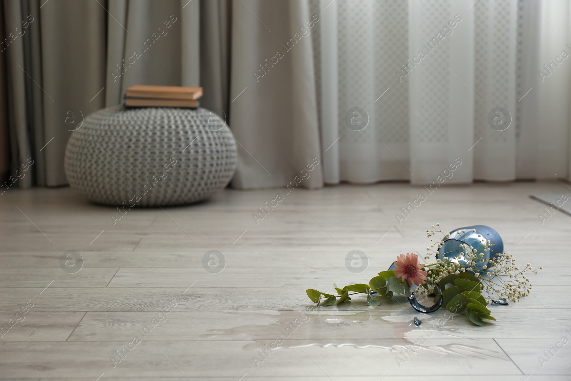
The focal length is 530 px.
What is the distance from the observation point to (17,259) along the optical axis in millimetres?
1169

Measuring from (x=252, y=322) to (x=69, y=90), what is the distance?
5.95 ft

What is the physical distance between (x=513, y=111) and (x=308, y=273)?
1545 mm

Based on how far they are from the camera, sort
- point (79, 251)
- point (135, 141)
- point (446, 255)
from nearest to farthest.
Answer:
point (446, 255) → point (79, 251) → point (135, 141)

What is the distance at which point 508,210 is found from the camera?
1688 mm

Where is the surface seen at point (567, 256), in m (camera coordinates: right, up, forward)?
(0.62, -0.14, 1.16)

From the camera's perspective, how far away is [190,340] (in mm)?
753

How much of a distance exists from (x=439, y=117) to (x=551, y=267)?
4.14 feet

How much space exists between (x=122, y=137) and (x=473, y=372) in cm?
135

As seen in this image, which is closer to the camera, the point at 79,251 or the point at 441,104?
the point at 79,251

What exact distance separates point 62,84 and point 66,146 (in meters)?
0.48

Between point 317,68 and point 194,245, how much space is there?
1.23 meters

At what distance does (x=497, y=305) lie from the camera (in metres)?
0.88

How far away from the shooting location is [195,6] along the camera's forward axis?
81.5 inches

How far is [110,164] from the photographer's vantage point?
170cm

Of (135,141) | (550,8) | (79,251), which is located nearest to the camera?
(79,251)

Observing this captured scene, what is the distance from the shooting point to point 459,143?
86.9 inches

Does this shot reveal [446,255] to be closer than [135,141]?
Yes

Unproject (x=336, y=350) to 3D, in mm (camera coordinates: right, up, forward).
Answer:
(70, -218, 719)

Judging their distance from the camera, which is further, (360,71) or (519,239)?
(360,71)

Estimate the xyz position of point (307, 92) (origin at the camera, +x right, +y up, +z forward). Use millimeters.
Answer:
(89, 398, 2141)

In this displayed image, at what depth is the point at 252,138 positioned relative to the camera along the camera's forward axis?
7.28 feet

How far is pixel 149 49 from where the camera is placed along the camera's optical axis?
2.18m
